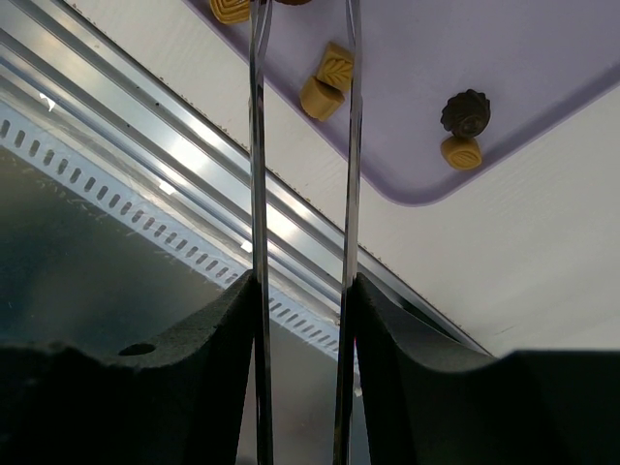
1. What depth would a depth sensor at the camera report for the point at (244, 279) (millimetres)?
138 mm
2. Identify whichever of the point at (450, 44) and the point at (0, 323) lies farther from the camera.
The point at (0, 323)
3. Check whether the point at (52, 313) lies at a greater depth than the point at (237, 154). (Y/N)
Y
4. Estimate the camera's range to the point at (46, 40). Give it in millimetres.
239 mm
5. distance from camera to the point at (51, 283) (millimetres)?
382 mm
